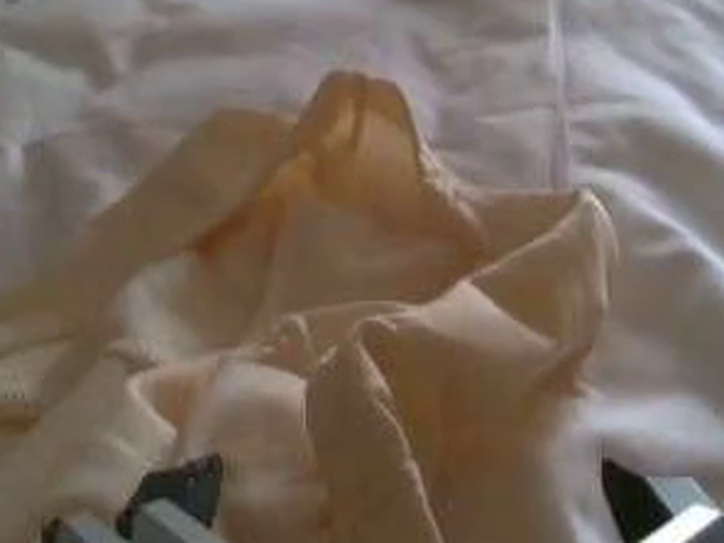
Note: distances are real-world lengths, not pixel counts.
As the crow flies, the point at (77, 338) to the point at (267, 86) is 257mm.
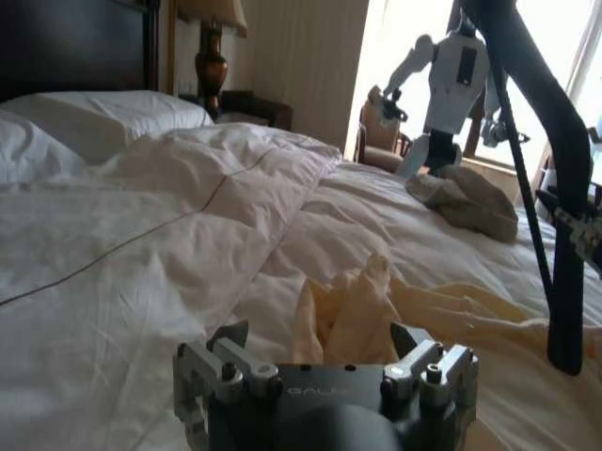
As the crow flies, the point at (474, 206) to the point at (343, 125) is 2362mm.
